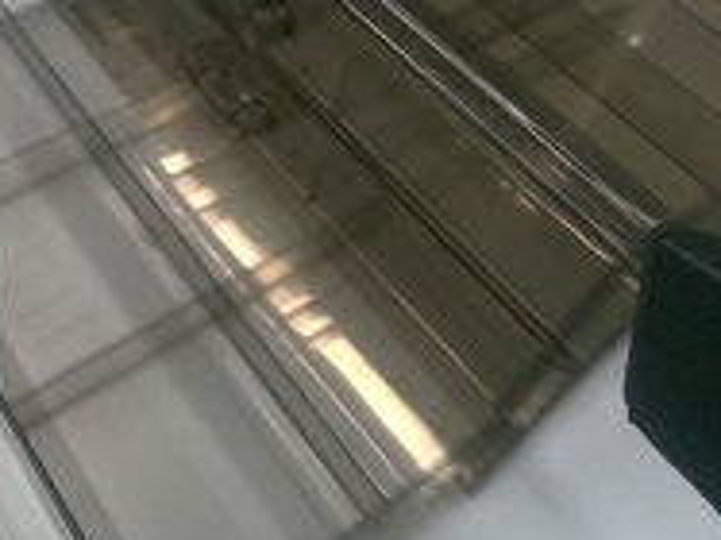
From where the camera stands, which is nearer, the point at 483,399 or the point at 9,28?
the point at 483,399

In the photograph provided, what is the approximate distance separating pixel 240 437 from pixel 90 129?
11.9cm

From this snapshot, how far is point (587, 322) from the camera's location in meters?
0.17

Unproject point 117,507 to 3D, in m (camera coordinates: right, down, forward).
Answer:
(-0.062, 0.060, 0.210)

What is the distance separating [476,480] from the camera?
8.94 inches

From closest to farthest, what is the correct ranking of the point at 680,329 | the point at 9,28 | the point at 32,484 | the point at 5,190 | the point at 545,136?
the point at 680,329, the point at 545,136, the point at 32,484, the point at 5,190, the point at 9,28

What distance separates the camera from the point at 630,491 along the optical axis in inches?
9.76

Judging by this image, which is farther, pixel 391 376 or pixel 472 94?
pixel 391 376

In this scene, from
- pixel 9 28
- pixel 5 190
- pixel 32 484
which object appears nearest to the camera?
pixel 32 484

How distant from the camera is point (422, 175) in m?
0.19

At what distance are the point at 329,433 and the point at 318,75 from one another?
0.321 feet

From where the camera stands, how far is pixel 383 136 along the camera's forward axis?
0.630 ft

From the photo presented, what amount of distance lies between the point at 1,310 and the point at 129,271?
0.04 metres

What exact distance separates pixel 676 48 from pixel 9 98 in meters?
0.21

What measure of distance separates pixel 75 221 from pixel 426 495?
0.13m

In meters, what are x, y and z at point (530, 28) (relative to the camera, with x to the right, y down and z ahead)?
(0.046, -0.067, 0.240)

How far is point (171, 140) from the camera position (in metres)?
0.28

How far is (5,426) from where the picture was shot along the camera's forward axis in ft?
0.70

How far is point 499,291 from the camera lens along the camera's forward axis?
18.7cm

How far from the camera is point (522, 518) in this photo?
23.6 cm

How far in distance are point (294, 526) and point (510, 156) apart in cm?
11.2

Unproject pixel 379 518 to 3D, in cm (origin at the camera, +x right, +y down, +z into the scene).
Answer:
(0.4, 6.4, 22.5)

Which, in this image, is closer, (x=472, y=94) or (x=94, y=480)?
(x=472, y=94)
